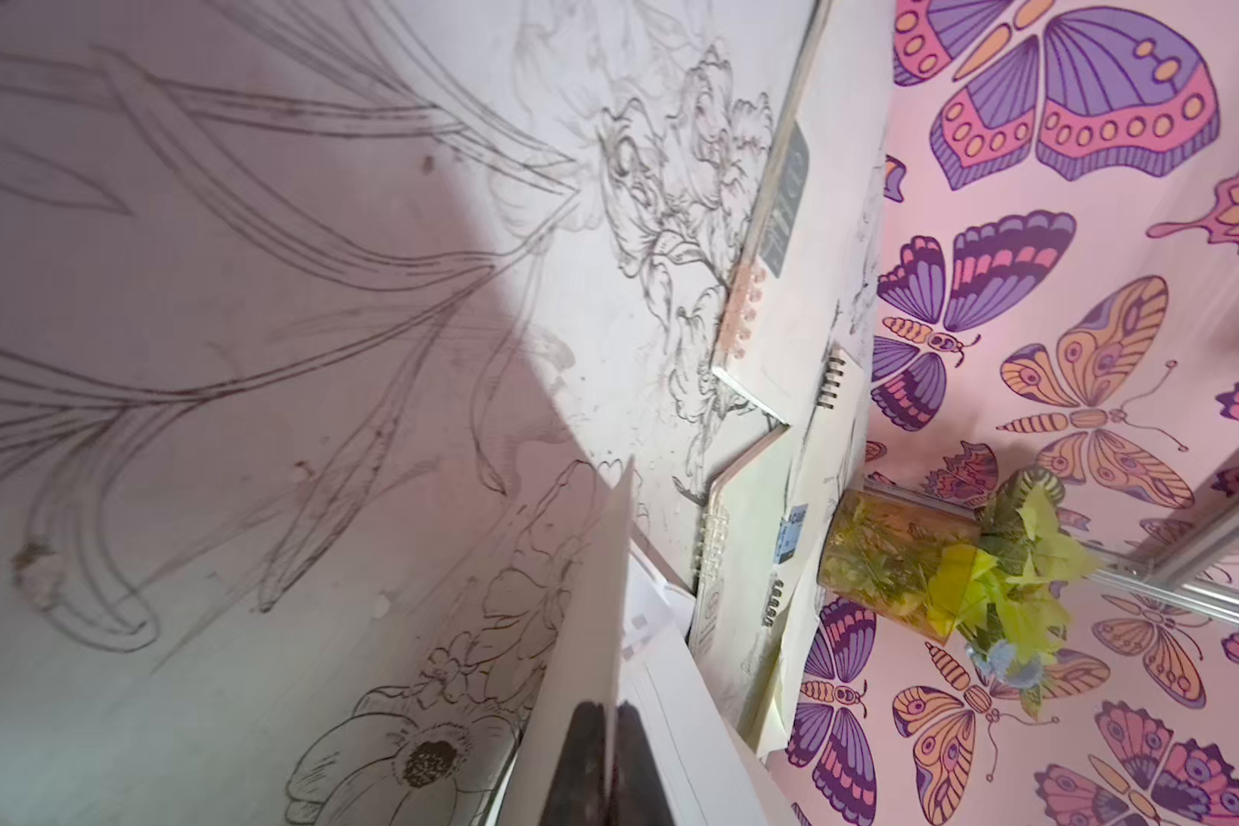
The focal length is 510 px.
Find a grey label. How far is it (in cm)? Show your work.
Position in the image: (796, 162)
Edge pixels: (768, 266), (804, 139)
Size in pixels = sqrt((804 - 768)^2 + (266 - 139)^2) = 132 px
Physical size: about 7.0 cm
Distance = focal length * physical size / size in pixels = 510 * 7.0 / 132 = 27.0 cm
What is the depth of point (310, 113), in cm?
9.6
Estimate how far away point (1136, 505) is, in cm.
66.5
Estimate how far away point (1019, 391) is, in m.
0.613
